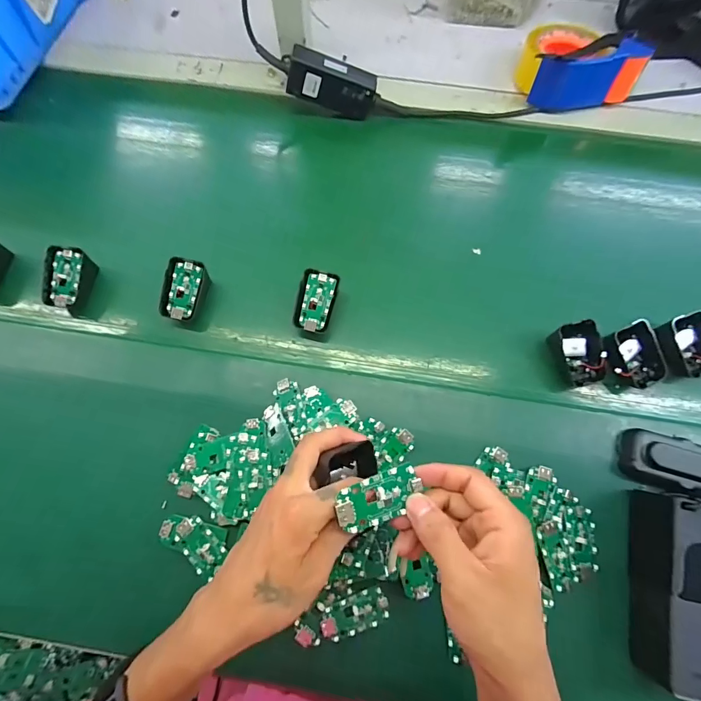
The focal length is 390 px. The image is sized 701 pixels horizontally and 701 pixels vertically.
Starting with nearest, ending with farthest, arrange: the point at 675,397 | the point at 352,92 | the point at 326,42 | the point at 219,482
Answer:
the point at 219,482
the point at 675,397
the point at 352,92
the point at 326,42

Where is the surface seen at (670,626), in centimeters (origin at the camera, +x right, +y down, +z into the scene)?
(27.0, 23.2, 32.5)

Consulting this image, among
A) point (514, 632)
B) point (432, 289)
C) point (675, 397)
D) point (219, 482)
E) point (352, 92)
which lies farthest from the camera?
point (432, 289)

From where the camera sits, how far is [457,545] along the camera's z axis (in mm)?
242

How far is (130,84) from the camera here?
2.054 ft

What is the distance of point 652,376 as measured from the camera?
42.6 centimetres

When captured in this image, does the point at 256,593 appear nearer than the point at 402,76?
Yes

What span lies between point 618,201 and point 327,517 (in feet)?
1.810

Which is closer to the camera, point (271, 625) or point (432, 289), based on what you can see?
point (271, 625)

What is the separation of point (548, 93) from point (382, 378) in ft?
1.525

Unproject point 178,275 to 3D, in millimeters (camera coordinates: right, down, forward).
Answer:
(-197, -86, 441)

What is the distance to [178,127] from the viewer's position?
21.71 inches

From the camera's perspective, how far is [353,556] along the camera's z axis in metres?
0.360

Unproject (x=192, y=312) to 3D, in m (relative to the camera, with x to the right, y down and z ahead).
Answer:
(-0.181, -0.044, 0.442)

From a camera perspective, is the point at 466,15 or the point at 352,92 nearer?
the point at 352,92

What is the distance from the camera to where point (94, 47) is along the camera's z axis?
0.599m

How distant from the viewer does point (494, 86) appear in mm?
578

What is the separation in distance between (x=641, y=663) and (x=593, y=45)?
0.725 meters

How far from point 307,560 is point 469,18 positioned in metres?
0.791

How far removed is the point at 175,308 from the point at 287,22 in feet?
1.272

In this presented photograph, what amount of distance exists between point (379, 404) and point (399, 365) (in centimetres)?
5.4

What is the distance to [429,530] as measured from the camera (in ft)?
0.817

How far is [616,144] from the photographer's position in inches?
24.41
